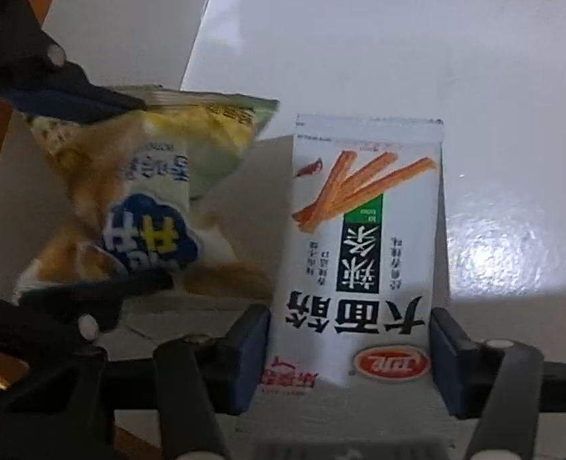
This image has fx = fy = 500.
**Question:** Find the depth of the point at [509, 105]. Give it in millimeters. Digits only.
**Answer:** 197

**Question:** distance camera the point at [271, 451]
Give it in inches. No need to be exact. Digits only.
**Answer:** 2

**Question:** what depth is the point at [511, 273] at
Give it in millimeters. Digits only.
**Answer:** 189

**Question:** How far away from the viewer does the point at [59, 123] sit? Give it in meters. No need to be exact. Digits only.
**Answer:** 0.14

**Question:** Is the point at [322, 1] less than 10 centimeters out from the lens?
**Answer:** No

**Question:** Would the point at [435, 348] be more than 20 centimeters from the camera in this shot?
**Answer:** No

